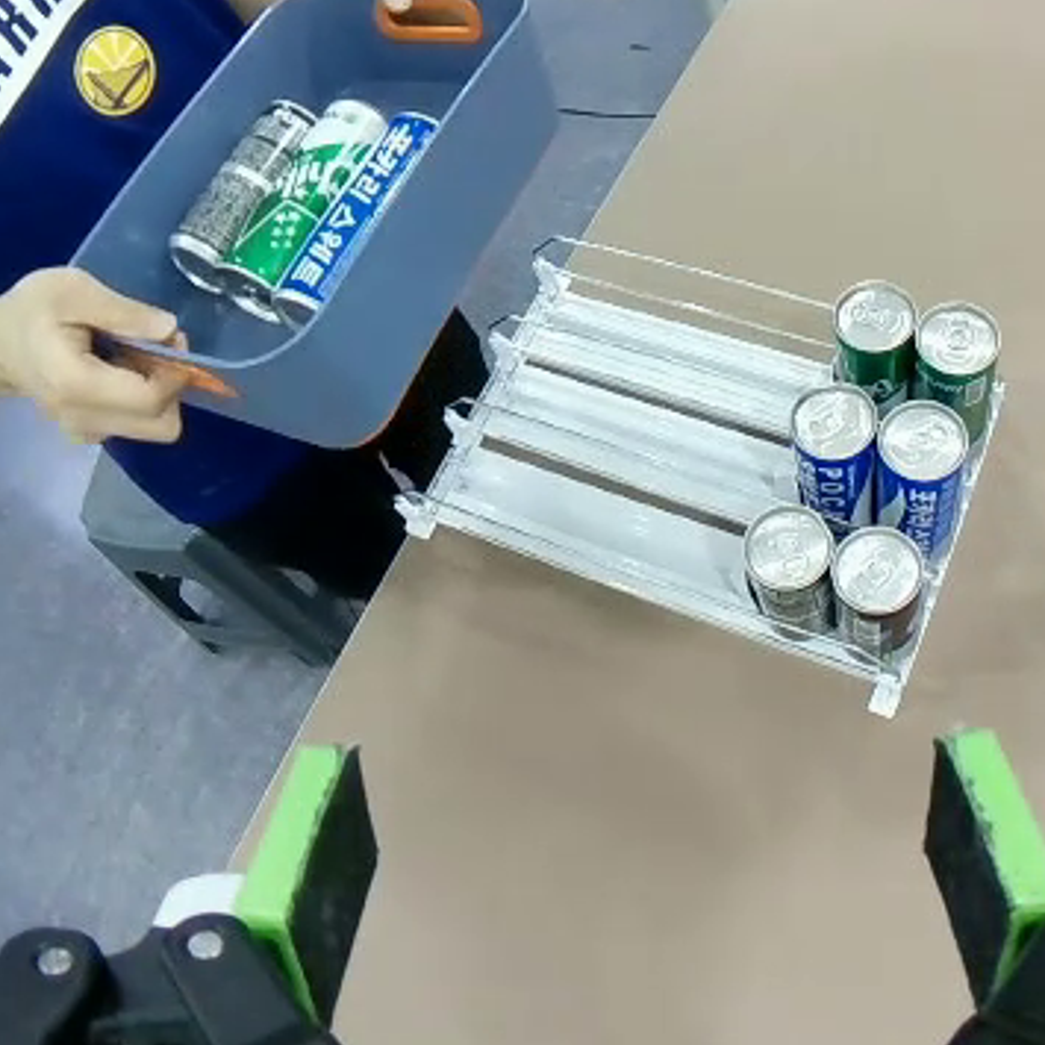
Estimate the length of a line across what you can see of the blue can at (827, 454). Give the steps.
Actual size ≈ 4.5 cm
Edge pixels: (796, 454), (875, 454)
Size in pixels = 875 − 796 = 79 px
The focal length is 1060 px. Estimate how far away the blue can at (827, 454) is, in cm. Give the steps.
Distance from the camera = focal length × actual size / size in pixels = 1060 × 4.5 / 79 = 60.4 cm
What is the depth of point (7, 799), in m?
1.663
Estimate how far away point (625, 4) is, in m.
2.349
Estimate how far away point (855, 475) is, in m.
0.612
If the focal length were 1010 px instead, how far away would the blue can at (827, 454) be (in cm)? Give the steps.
Distance from the camera = focal length × actual size / size in pixels = 1010 × 4.5 / 79 = 57.5 cm
